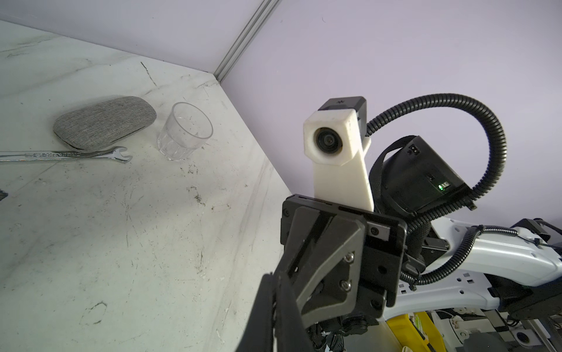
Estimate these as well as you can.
Q1. Estimate, in the real 3D scene, the distance from the wrench at pixel x=61, y=155 to point x=451, y=71. Roughly is fine. Answer in a sentence.
A1. I get 32 inches.

Q2. How far from the camera would you say the wrench at pixel x=61, y=155 is? Roughly is fine. Tell me briefly.
A2. Maybe 11 inches.

Q3. Please tell me the depth of point x=126, y=266 as seen from the camera. Roughly is fine. Tell me briefly.
A3. 11 inches or so.

Q4. Has point x=451, y=71 got more than 31 inches of space between it and the camera? Answer yes or no.
A4. no

